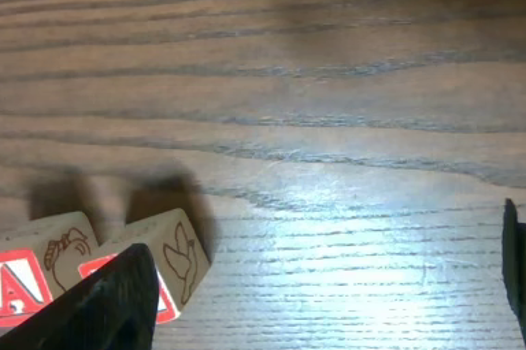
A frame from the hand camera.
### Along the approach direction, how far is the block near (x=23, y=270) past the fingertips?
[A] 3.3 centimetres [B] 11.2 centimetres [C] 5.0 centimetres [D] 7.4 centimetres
C

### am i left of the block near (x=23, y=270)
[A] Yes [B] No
B

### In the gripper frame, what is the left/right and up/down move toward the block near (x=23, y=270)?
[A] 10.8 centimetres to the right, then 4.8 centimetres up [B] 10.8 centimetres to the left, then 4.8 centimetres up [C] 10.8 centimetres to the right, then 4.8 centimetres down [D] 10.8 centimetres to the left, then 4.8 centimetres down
D

